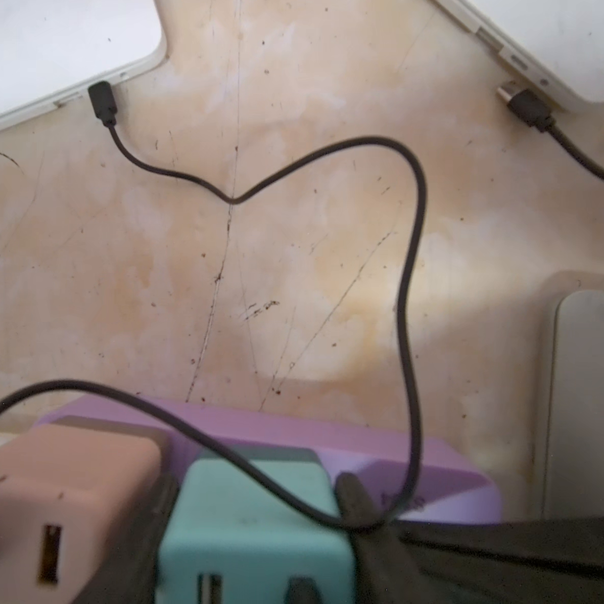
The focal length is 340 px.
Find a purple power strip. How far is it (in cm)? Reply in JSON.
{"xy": [455, 477], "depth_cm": 11.3}
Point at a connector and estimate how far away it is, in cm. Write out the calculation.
Location: (526, 104)
Opposite edges: (503, 83), (549, 127)
Span in the image = sqrt((549 - 503)**2 + (127 - 83)**2) = 64 px
Physical span ~ 2.6 cm
Distance = focal length * physical span / span in the image = 340 * 2.6 / 64 = 13.8 cm
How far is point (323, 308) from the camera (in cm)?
14.6
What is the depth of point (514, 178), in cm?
14.3
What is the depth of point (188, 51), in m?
0.154
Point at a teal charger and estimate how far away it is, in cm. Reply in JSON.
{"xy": [240, 542], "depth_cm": 6.6}
